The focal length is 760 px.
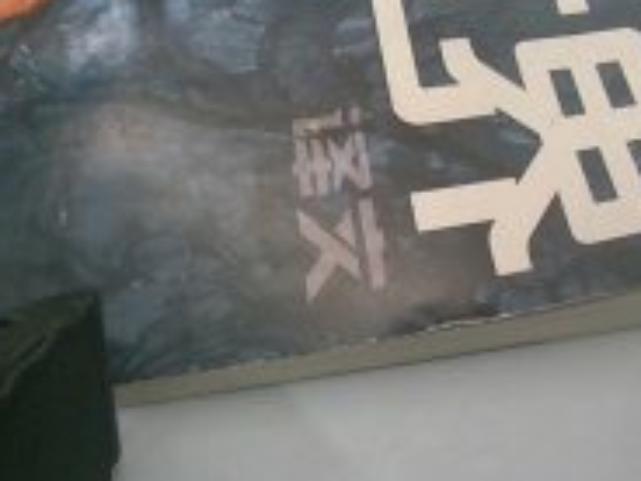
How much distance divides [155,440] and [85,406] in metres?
0.032

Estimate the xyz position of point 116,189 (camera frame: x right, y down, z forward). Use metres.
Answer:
(-0.030, -0.007, 0.119)

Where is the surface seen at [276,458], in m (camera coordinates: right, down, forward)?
(-0.006, 0.031, 0.110)

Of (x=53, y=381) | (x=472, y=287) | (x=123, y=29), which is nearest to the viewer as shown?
(x=53, y=381)

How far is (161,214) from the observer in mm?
117

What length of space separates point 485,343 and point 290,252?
32mm

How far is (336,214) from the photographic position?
0.112 m

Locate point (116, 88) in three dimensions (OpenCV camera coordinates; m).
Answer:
(-0.032, -0.024, 0.126)

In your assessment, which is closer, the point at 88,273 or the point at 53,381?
the point at 53,381

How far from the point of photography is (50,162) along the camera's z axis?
0.399 ft

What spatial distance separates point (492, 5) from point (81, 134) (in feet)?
0.233

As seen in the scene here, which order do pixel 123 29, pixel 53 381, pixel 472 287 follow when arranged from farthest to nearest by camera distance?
1. pixel 123 29
2. pixel 472 287
3. pixel 53 381

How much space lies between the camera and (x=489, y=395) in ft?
0.359

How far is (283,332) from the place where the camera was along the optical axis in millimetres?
105

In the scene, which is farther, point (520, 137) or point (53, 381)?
point (520, 137)

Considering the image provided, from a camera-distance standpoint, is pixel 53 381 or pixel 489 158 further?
pixel 489 158

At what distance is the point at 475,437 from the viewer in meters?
0.107

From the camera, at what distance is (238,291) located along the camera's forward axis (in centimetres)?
10.9

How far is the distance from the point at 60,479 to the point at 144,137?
5.9 cm

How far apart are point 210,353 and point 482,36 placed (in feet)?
0.225

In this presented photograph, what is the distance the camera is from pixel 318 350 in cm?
10.3

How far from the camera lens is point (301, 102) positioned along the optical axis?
123mm

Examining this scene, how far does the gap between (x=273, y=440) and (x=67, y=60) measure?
70mm
